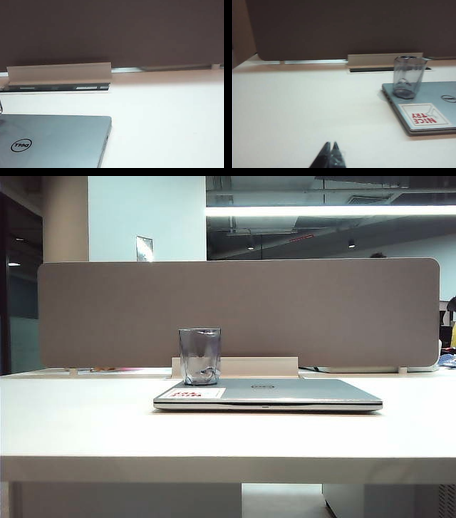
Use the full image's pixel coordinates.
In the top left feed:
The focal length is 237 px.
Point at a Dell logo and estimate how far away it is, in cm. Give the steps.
Pixel: (21, 145)
Opposite edges: (10, 148), (31, 142)
Size in the image = √((31 - 10)² + (148 - 142)²) = 22 px
Actual size ≈ 4.0 cm
Distance from the camera = focal length × actual size / size in the image = 237 × 4.0 / 22 = 43.1 cm
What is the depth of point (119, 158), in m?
0.432
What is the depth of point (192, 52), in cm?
71.7
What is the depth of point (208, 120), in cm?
50.7
